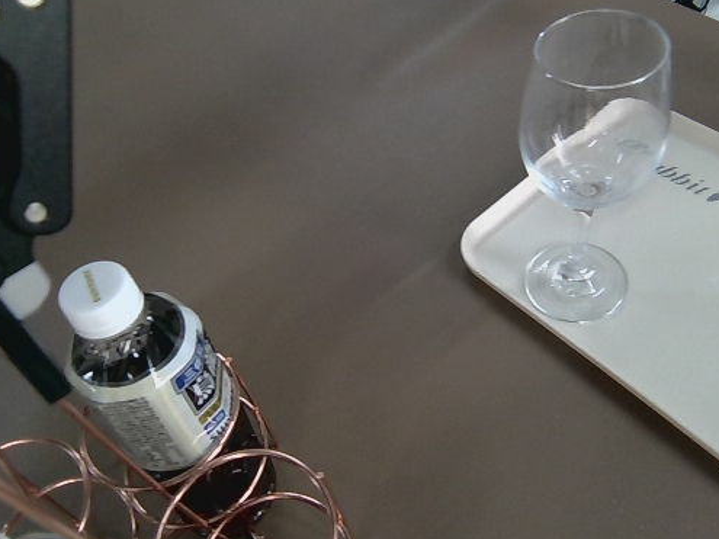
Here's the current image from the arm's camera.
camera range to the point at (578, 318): 459 mm
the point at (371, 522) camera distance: 406 mm
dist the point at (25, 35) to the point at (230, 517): 289 mm
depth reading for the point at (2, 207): 158 mm
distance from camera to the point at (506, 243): 511 mm
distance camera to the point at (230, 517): 363 mm
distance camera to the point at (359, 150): 607 mm
